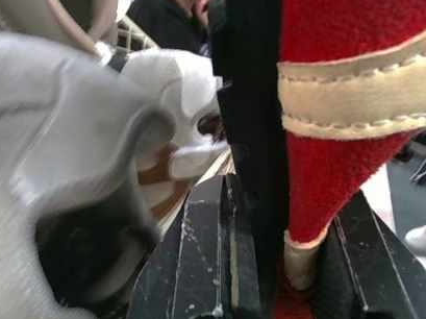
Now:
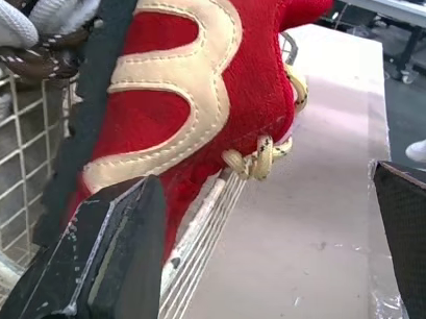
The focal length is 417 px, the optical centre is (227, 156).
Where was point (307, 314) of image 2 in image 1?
out of view
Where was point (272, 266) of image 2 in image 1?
out of view
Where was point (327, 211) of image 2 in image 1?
out of view
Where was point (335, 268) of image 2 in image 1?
out of view
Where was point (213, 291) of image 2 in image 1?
out of view
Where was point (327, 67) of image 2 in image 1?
hidden
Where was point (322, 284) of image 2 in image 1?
out of view
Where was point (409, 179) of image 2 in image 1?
on the gripper
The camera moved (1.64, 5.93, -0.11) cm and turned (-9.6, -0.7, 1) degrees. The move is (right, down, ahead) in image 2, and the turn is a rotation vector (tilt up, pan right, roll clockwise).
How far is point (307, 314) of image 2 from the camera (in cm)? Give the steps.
Match in image 1: out of view, so can't triangulate
Depth: about 22.6 cm
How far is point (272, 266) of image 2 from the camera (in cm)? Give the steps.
Match in image 1: out of view, so can't triangulate
Depth: about 24.9 cm
